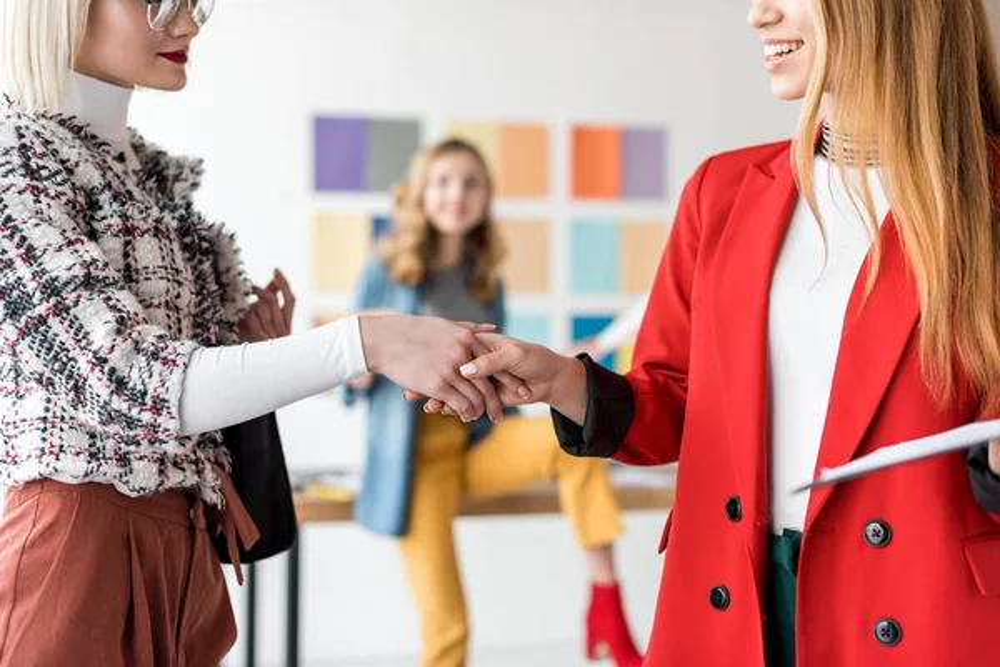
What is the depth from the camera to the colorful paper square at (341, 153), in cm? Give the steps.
Edges: (341, 116), (341, 191)
Physical size across the view ≈ 29.4 cm
Size in the image = 191 − 116 = 75 px
Focal length ≈ 1200 px
Depth = focal length × physical size ÷ size in the image = 1200 × 29.4 ÷ 75 = 470.4 cm
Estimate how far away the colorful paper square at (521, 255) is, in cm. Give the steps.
Edges: (524, 219), (524, 292)
Physical size across the view ≈ 30.5 cm
Size in the image = 292 − 219 = 73 px
Depth = focal length × physical size ÷ size in the image = 1200 × 30.5 ÷ 73 = 501.4 cm
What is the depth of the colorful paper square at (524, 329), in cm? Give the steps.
Edges: (504, 329), (549, 329)
Physical size across the view ≈ 18.9 cm
Size in the image = 549 − 504 = 45 px
Depth = focal length × physical size ÷ size in the image = 1200 × 18.9 ÷ 45 = 504.0 cm
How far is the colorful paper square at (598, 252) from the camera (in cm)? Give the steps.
Edges: (595, 219), (595, 293)
Physical size across the view ≈ 31.0 cm
Size in the image = 293 − 219 = 74 px
Depth = focal length × physical size ÷ size in the image = 1200 × 31.0 ÷ 74 = 502.7 cm
